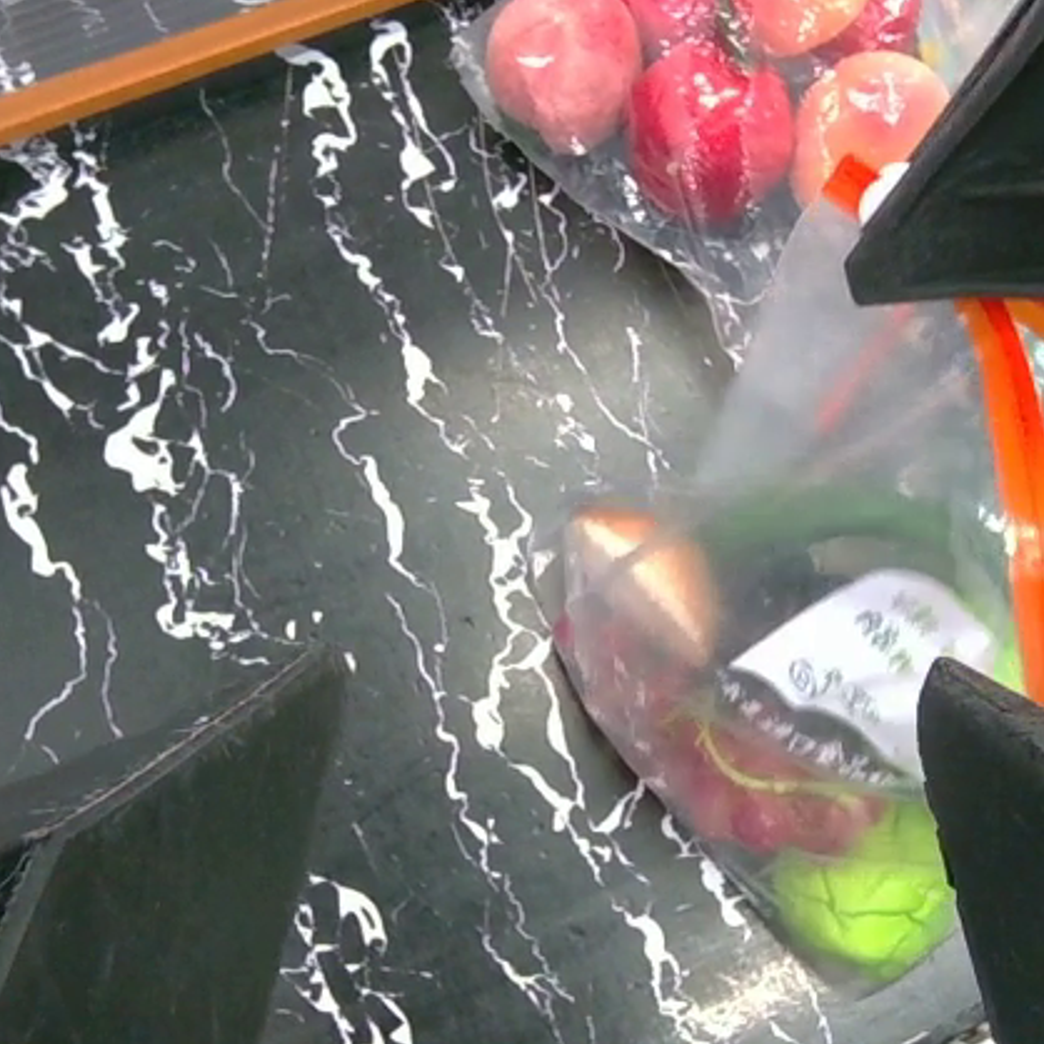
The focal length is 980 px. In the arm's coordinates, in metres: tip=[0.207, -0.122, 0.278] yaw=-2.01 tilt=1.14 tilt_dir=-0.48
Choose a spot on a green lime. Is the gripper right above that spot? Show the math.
Green lime: at (872, 905)
Where the gripper would land: (576, 766)
Offset right in the picture ≈ 0.102 m
Offset up in the picture ≈ -0.049 m
Picture right, in the arm's axes = (cos(yaw), sin(yaw)) = (cos(-2.01), sin(-2.01)) = (-0.425, -0.905)
Picture up, in the arm's axes = (-sin(yaw), cos(yaw)) = (0.905, -0.425)
Move = offset right * picture right + offset up * picture up = 0.102 * (-0.425, -0.905) + (-0.049) * (0.905, -0.425) = (-0.088, -0.071) m
New position = tip + move = (0.207, -0.122) + (-0.088, -0.071) = (0.119, -0.193) m
Distance to move = sqrt((-0.088)^2 + (-0.071)^2) = 0.113 m
Lined up (within 0.02 m)? 0.113 >= 0.02, so no
